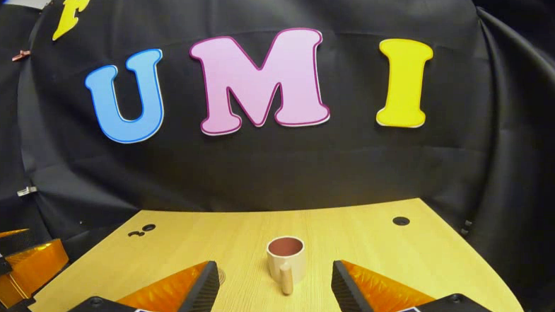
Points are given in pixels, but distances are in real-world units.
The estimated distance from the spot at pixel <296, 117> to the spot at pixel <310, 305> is 20.3 in.
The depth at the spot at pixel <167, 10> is 19.2 in.
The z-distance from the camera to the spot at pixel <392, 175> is 26.3 in.
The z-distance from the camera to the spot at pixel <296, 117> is 23.9 in.
